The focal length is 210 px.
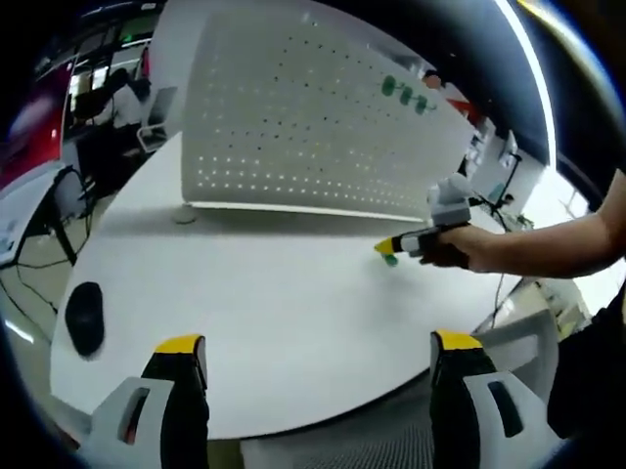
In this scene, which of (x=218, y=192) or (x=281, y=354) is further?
(x=218, y=192)

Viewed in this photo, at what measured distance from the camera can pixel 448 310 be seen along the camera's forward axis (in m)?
0.331

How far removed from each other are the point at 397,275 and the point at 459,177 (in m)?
0.214

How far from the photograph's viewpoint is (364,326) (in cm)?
26.6

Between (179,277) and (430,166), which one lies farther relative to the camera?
(430,166)

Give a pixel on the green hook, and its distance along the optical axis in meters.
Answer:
(389, 259), 0.386 meters

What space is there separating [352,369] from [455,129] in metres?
0.606

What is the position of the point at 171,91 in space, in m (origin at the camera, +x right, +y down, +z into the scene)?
(-1.267, -1.295, 1.130)

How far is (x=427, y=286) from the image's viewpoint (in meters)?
0.372

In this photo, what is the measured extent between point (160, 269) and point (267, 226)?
206 millimetres

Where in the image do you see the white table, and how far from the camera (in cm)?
(273, 323), 23.4 cm

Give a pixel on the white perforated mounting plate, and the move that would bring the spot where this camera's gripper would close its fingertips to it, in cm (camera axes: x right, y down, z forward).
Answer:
(293, 117), offset (-3.6, -25.8, 18.7)

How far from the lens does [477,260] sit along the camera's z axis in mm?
238

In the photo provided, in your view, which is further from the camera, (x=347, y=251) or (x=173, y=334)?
(x=347, y=251)

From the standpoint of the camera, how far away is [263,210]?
16.35 inches

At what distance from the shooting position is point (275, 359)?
19.9cm

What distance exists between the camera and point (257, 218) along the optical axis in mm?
390

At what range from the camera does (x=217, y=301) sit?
0.761 feet

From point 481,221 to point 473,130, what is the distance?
35.98 inches

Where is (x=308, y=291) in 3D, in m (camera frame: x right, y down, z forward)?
(-0.011, 0.075, 0.290)
